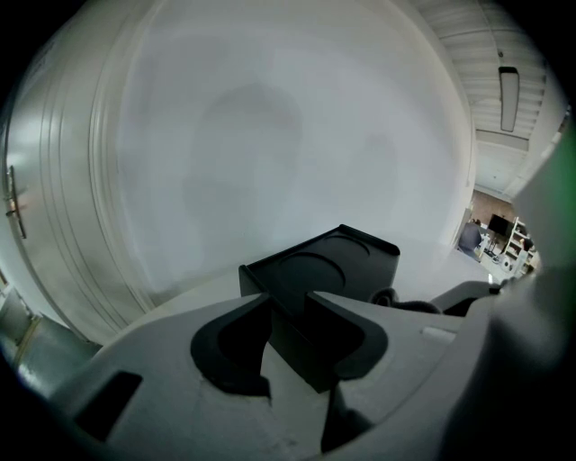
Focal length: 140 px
> How far is the surface at (241,159) located from the surface at (387,175) in millimetres? Answer in JSON.
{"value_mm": 427}
> am i right that the surface at (284,139) is further from camera than the surface at (363,177)
Answer in JSON.
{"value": false}
> Please tell me whether the surface at (387,175) or the surface at (241,159) is farther from the camera. Answer in JSON.
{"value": "surface at (387,175)"}
> Which of these two is further from the camera: the surface at (166,185), the surface at (355,142)? Answer in JSON.
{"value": "surface at (355,142)"}
> How far are the surface at (363,177) and the surface at (296,153) from each other in millimetres? Answer in JSON.
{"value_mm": 204}
